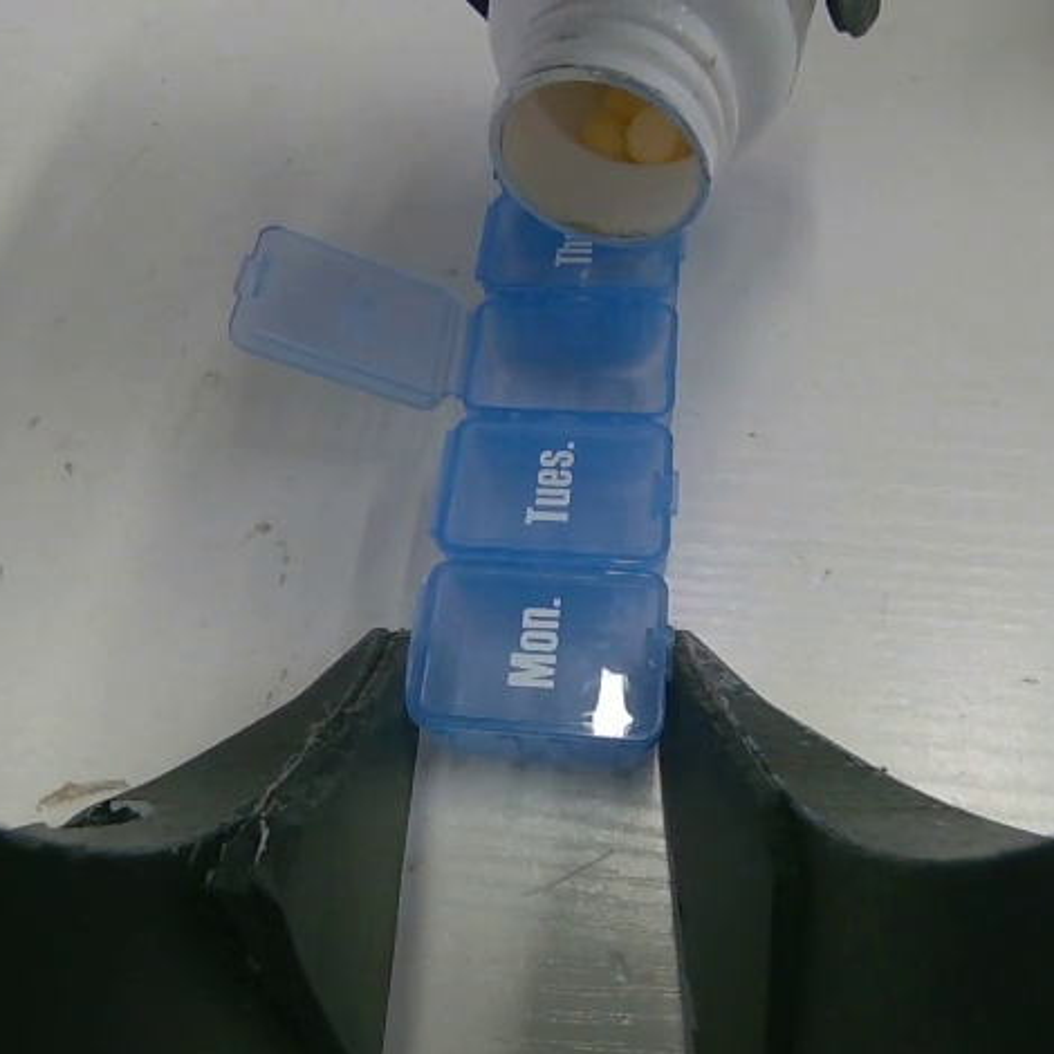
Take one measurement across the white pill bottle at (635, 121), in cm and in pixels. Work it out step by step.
Actual span: about 4.5 cm
Edge pixels: (492, 121), (770, 121)
Apparent span = 770 - 492 = 278 px
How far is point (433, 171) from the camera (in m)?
0.22
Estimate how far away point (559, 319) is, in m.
0.16
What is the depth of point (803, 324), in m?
0.19
